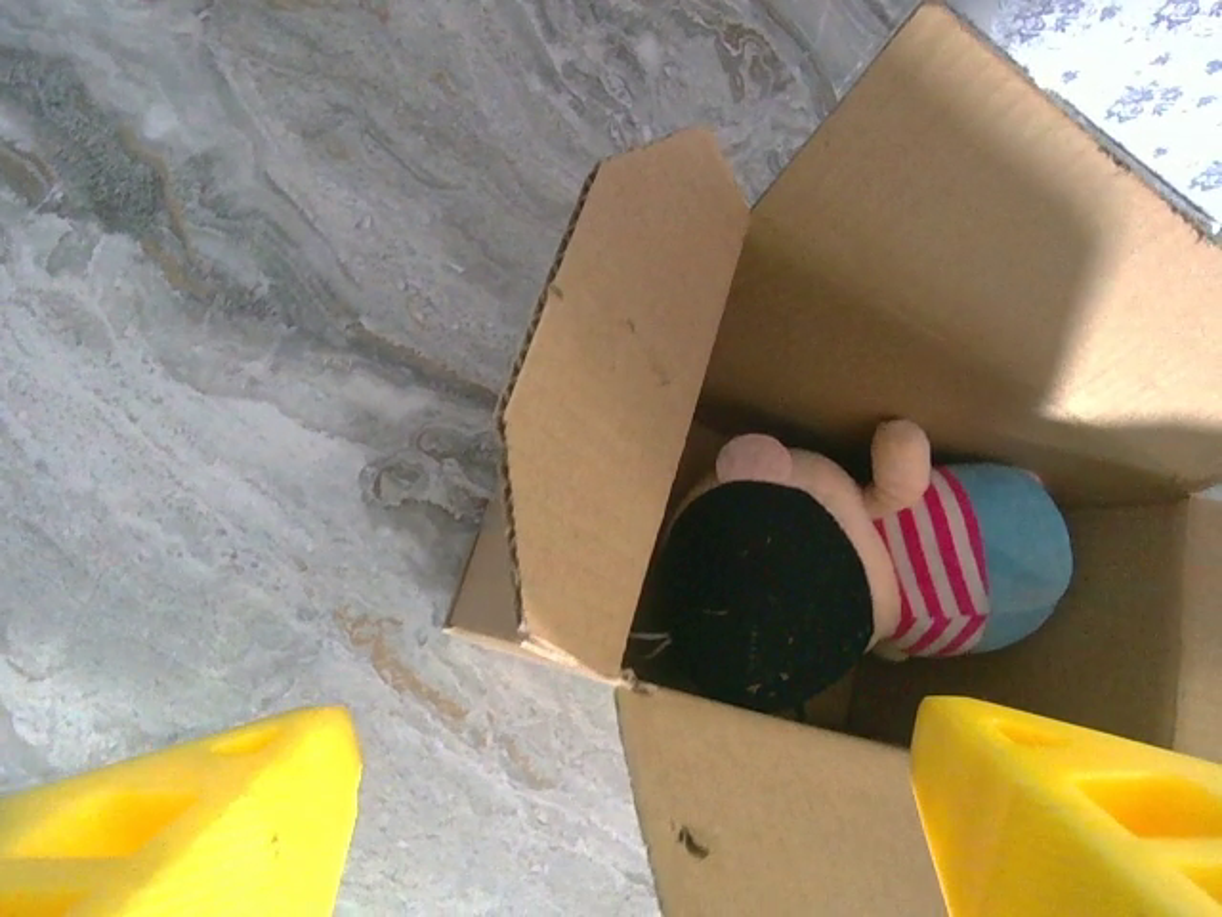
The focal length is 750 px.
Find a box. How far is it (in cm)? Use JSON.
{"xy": [961, 266], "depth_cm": 22.1}
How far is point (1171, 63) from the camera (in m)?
0.516
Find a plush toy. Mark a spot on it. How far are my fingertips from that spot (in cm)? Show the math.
Where the fingertips would meet: at (630, 741), depth ~ 9.3 cm
Plush toy: at (795, 572), depth ~ 29.0 cm
Ahead = object depth - fingertip depth = 29.0 - 9.3 = 19.7 cm
Right of the fingertips ~ 6.6 cm
Down from the fingertips ~ 0.8 cm
Distance = sqrt(ahead**2 + right**2 + down**2) = sqrt(19.7**2 + 6.6**2 + 0.8**2) = 20.8 cm
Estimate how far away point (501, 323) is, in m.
0.347
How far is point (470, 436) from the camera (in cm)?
33.6
